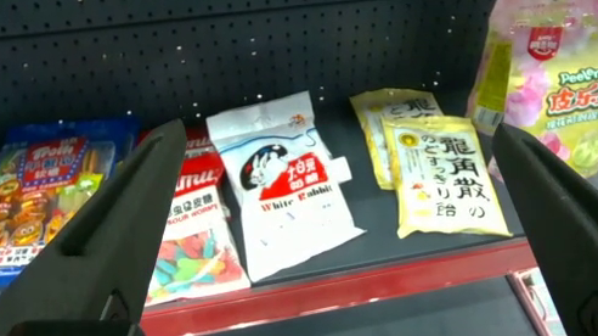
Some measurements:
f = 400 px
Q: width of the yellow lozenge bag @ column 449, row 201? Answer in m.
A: I'd estimate 0.123 m.
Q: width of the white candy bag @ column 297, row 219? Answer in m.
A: I'd estimate 0.126 m.
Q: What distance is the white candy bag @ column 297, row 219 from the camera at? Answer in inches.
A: It's 18.2 in away.
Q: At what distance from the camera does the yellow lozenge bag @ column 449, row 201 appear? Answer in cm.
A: It's roughly 48.6 cm from the lens.
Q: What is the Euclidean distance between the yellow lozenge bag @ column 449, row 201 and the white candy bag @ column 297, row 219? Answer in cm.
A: Approximately 18.7 cm.
